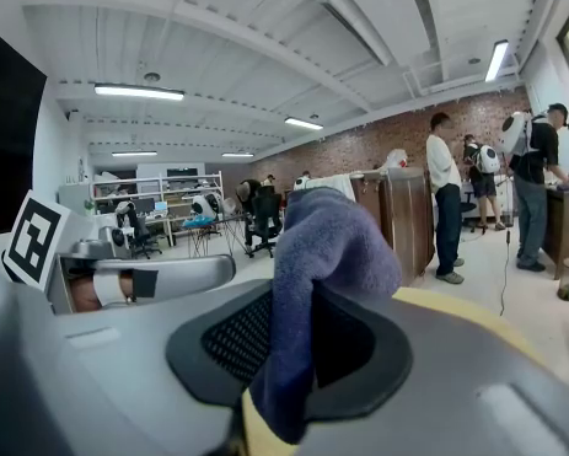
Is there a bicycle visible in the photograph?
No, there is not.

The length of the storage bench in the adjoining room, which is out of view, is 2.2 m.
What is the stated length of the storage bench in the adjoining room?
2.2 m

When you look at this picture and think about how far things are from the camera, which would you say is nearer, pixel <348, 51> or the cloth @ <320, 250>?
cloth @ <320, 250>

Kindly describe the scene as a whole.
In the foreground, a grey device with a black, perforated gripper holds a fuzzy purple cloth, and a black-and-white square marker is visible at the left. Behind it is a bright room with a white ceiling, strip lights and a brick wall. Several people stand at the right, some wearing white backpack-like equipment, while desks, chairs and a white rack occupy the left side.

Q: distance between pixel <177, 232> and the cloth @ <320, 250>? Use feet. Digits only.
17.2

I'm trying to tell which is farther from the camera, pixel <177, 232> or pixel <246, 241>.
pixel <177, 232>

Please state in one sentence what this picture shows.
The picture shows a wide-angle view from a gripper holding a purple cloth in a busy workshop or laboratory, with several people in the background.

